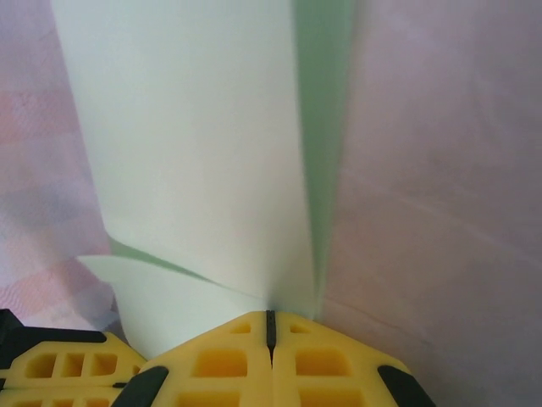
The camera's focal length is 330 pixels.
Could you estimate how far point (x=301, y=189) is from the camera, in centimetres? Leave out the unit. 7.4
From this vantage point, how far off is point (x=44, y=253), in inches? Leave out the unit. 8.4
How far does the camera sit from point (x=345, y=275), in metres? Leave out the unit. 0.074
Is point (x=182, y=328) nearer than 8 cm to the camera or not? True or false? false
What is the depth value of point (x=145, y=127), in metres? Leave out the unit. 0.102
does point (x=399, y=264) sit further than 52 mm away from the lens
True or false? true
